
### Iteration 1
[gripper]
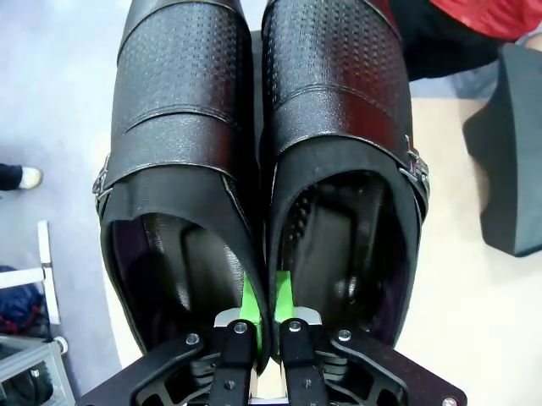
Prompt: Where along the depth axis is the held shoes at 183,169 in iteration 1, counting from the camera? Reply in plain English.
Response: It's roughly 10.9cm from the lens.

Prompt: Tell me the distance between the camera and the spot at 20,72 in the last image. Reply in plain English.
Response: It's 132.9cm away.


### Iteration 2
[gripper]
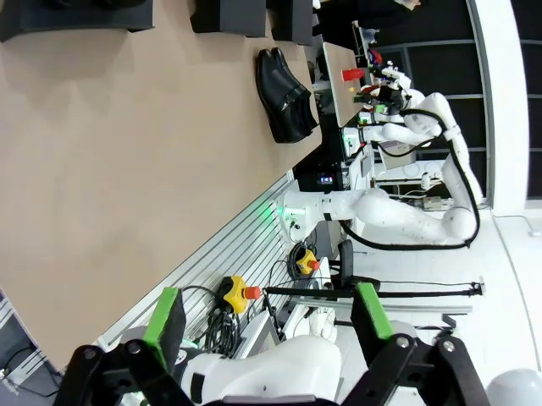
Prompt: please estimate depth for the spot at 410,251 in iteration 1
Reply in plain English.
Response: Looks like 12.0cm.


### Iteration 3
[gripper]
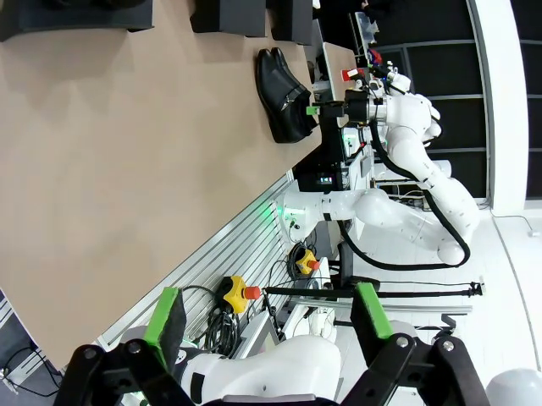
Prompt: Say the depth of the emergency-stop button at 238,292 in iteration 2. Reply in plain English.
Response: The emergency-stop button at 238,292 in iteration 2 sits about 79.1cm away.


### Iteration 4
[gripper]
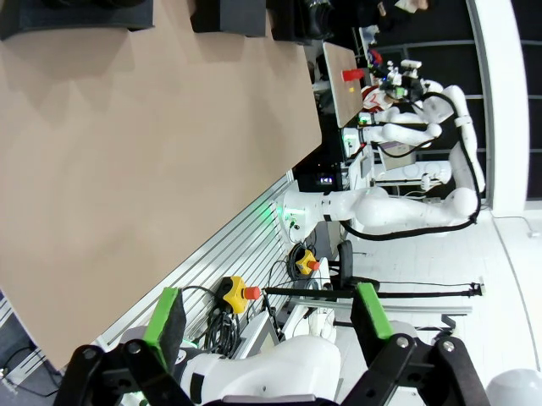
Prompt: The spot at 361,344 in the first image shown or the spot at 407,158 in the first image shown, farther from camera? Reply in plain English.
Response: Probably the spot at 407,158 in the first image shown.

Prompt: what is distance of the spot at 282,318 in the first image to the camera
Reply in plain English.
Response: I'd say 11.1cm.

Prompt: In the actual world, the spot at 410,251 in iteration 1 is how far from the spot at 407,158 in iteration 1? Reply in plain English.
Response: That's roughly 3.9cm.

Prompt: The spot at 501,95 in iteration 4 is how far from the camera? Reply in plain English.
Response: 321.8cm or so.

